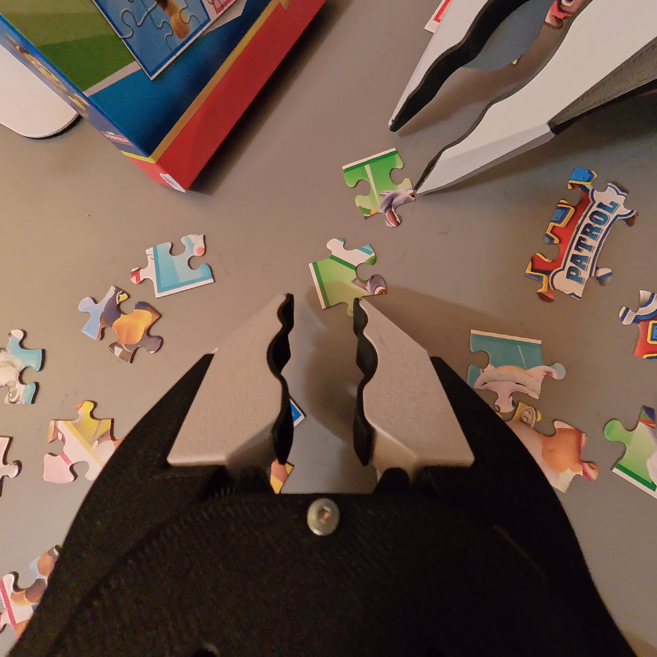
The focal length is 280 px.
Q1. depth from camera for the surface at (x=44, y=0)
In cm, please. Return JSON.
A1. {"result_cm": 10.1}

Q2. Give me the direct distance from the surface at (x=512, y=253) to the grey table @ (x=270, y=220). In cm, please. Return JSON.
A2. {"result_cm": 14.8}

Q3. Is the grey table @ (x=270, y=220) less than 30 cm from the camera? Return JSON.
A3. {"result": true}

